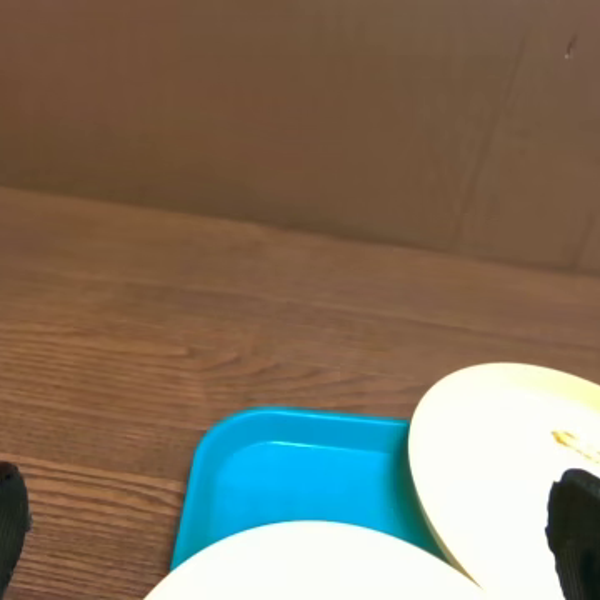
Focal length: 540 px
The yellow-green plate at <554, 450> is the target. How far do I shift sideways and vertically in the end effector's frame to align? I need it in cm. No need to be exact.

16 to the right, then 15 down

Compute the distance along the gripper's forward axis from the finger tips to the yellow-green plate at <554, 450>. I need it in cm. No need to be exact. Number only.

18

